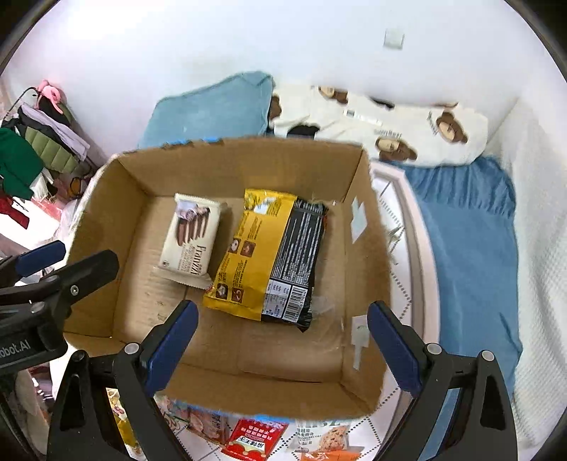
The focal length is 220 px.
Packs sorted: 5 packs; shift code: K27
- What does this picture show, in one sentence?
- A gripper's black fingers reach towards an open cardboard box holding two packaged snacks, with more packets and fabric around it.
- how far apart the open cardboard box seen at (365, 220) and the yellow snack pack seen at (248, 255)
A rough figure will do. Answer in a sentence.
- The 3D distance between the open cardboard box seen at (365, 220) and the yellow snack pack seen at (248, 255) comes to 12 cm.
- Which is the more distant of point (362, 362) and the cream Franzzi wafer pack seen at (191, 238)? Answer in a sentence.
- Between the cream Franzzi wafer pack seen at (191, 238) and point (362, 362), the one that lies farther from the camera is the cream Franzzi wafer pack seen at (191, 238).
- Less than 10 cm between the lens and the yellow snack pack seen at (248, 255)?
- No.
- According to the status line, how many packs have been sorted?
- 5 packs
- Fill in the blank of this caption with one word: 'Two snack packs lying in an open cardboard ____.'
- Box
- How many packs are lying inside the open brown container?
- Two packs
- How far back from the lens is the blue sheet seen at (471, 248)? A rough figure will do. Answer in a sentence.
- The blue sheet seen at (471, 248) appears at a camera distance of 54 cm.
